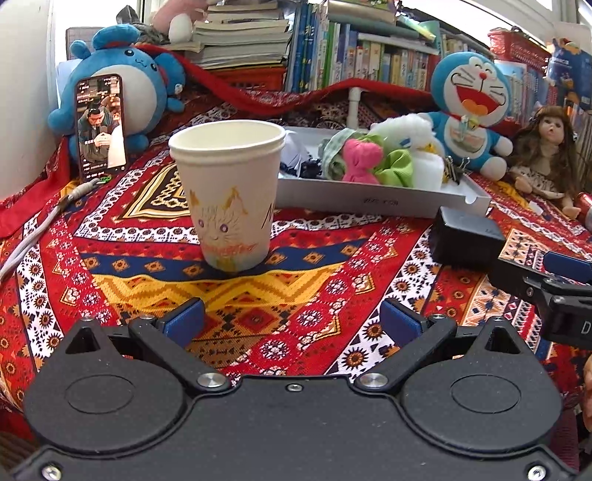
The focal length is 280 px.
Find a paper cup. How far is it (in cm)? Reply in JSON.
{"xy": [228, 192], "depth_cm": 15.8}
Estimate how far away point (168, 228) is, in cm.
23.5
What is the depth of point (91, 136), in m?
0.30
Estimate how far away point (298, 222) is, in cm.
25.3
